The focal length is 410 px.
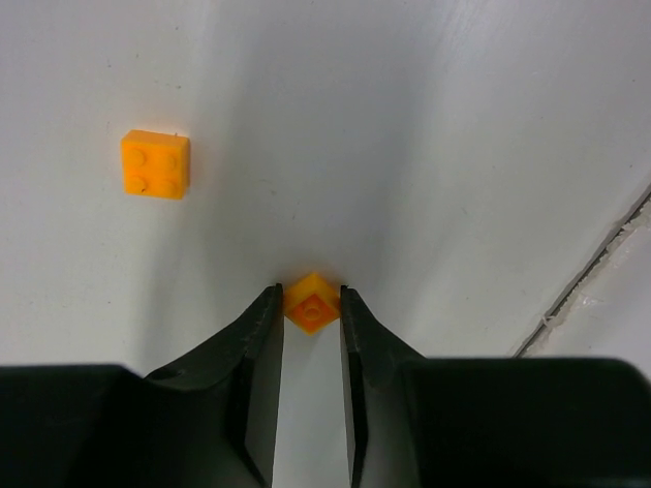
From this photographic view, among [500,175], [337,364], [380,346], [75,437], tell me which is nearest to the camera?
[75,437]

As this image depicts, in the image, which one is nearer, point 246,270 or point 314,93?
point 314,93

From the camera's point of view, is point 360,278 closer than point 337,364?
Yes

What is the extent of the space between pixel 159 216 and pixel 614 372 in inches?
4.93

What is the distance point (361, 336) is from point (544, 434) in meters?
0.07

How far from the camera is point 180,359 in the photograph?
0.272ft

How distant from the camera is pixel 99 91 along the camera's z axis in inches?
4.28

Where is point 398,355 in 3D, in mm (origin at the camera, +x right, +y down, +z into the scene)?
(15, 23, 83)

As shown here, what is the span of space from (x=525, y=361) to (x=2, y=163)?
0.466 ft

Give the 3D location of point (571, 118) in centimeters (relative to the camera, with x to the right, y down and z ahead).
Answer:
(7.6, -3.8, 12.2)

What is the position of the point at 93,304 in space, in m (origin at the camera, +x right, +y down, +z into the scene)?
(-0.084, 0.022, 0.146)

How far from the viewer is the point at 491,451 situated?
2.9 centimetres

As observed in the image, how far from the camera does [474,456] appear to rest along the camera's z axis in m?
0.03

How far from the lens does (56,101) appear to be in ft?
0.36

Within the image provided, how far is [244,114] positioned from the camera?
4.52 inches

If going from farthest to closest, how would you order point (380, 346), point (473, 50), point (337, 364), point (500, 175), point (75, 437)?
point (337, 364), point (500, 175), point (473, 50), point (380, 346), point (75, 437)

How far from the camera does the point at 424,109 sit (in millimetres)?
118

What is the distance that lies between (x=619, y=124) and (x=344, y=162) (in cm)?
8.7

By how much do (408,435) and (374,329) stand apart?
6.5cm

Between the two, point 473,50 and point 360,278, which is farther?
point 360,278

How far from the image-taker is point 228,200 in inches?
5.07

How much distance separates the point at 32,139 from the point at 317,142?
0.264 feet

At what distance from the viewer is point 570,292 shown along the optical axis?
15.9cm
